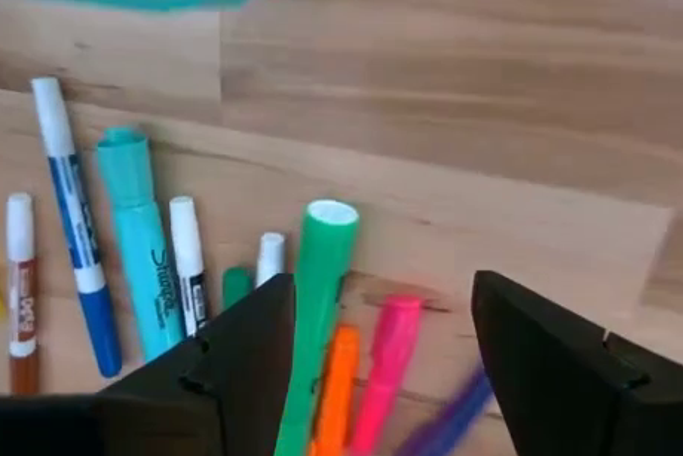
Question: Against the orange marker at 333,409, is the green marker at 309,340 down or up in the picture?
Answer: up

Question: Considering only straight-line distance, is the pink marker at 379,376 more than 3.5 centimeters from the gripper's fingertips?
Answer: yep

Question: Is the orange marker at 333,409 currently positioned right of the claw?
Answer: nope

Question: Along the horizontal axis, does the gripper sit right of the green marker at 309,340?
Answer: yep

